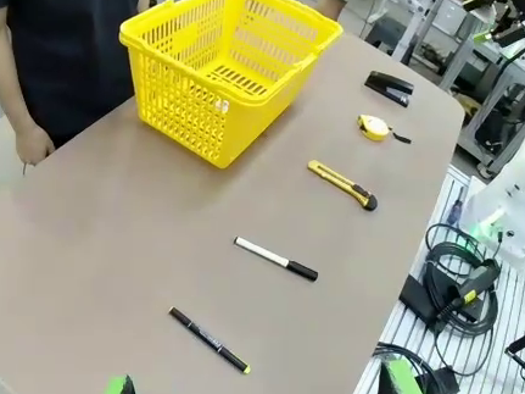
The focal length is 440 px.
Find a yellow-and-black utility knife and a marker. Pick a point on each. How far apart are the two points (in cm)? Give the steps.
Yellow-and-black utility knife: at (347, 186), depth ≈ 77.7 cm
Marker: at (174, 311), depth ≈ 58.3 cm
Gap in the image plane ≈ 34.8 cm
Depth gap = 77.7 - 58.3 = 19.4 cm
Total distance = √(gap in the image plane² + depth gap²) = √(34.8² + 19.4²) = 39.8 cm
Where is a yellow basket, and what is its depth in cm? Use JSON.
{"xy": [225, 55], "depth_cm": 89.2}
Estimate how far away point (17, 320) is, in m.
0.53
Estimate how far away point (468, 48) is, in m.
2.01
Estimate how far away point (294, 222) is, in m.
0.71
